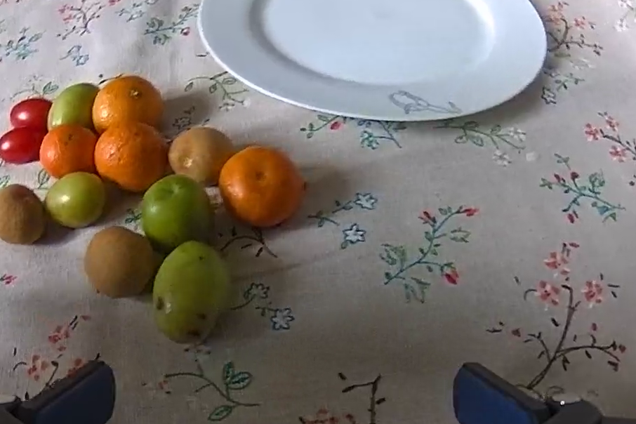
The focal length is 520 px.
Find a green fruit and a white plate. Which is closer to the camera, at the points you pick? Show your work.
Green fruit: pixel (191, 292), depth ≈ 17.6 cm
White plate: pixel (372, 23), depth ≈ 28.7 cm
Compare the depths: 17.6 < 28.7
Closer: green fruit
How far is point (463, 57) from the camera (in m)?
0.266
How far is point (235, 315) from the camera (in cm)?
19.5
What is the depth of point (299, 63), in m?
0.265
